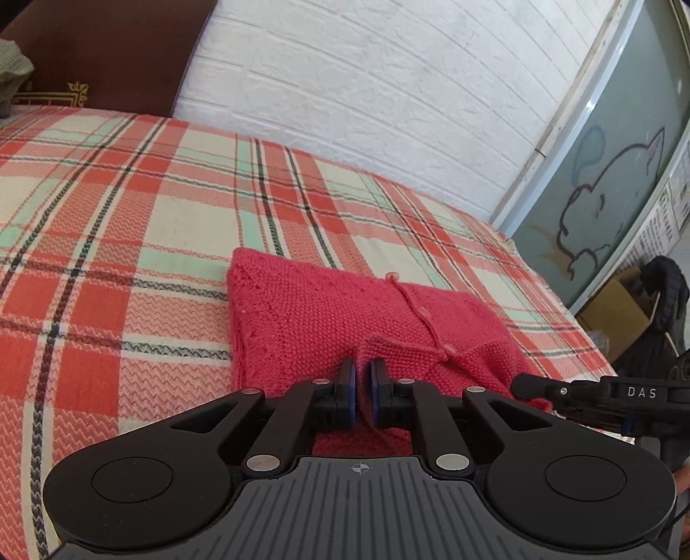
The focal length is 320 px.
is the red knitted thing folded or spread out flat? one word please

folded

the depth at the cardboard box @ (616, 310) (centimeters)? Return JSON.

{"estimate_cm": 124.5}

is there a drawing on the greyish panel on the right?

yes, there's a cartoon-like outline drawn on it.

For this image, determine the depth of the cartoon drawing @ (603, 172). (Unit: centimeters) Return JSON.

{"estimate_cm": 81.3}

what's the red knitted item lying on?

a plaid cloth cover

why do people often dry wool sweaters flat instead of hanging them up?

wet wool is heavy, so hanging it can stretch the sweater out of shape.

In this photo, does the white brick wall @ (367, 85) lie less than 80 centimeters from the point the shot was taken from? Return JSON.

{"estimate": true}

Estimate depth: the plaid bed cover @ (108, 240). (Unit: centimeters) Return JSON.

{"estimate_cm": 17.1}

